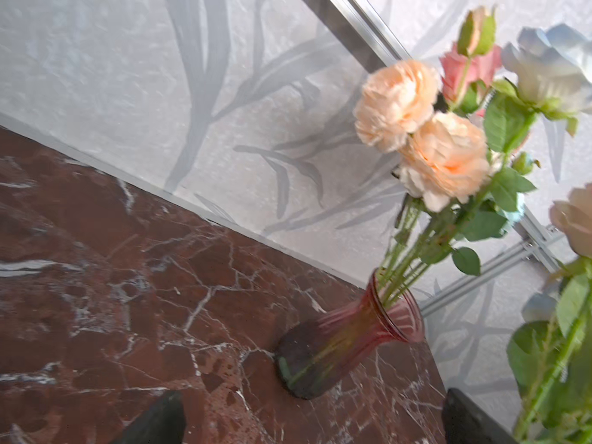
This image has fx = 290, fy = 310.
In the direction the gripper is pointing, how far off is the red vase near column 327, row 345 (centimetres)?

23.5 centimetres

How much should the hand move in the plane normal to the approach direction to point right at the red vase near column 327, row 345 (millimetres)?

right by 21 millimetres, down by 214 millimetres

